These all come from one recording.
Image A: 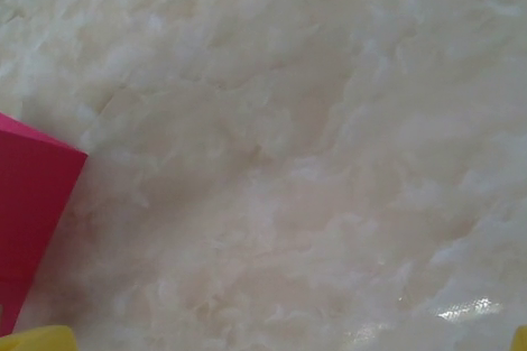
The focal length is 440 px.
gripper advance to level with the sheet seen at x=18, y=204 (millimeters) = 173
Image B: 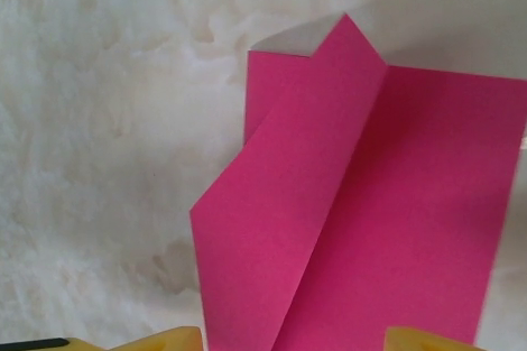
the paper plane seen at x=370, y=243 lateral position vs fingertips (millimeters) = 24 to the right
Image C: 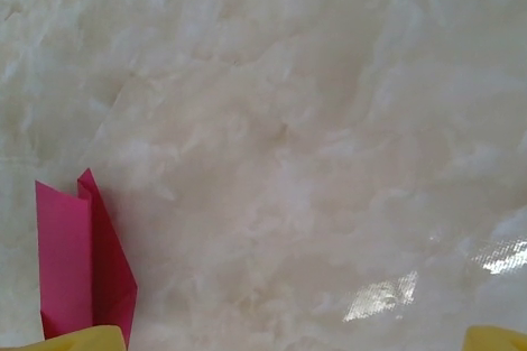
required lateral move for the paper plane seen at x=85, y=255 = left
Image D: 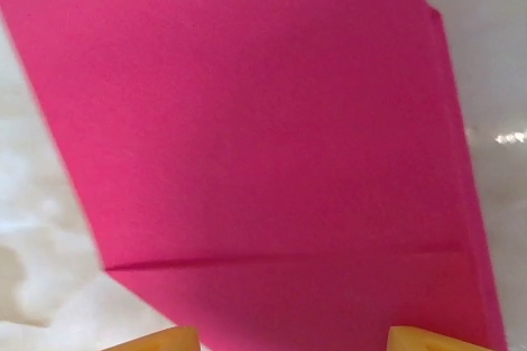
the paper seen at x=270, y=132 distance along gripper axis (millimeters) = 27
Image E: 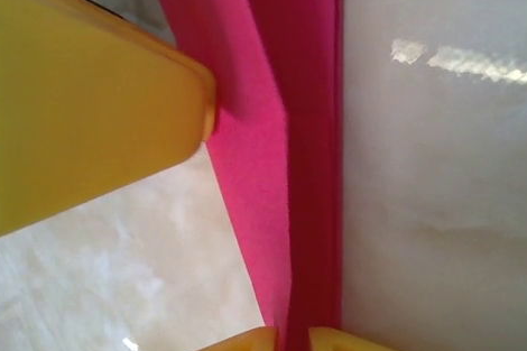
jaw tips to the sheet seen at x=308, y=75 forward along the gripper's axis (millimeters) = 13
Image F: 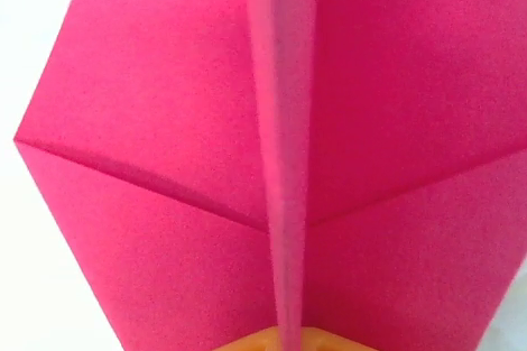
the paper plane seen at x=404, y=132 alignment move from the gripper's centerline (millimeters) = 19 to the right, then 47 up
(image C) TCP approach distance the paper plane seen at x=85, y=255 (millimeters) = 140
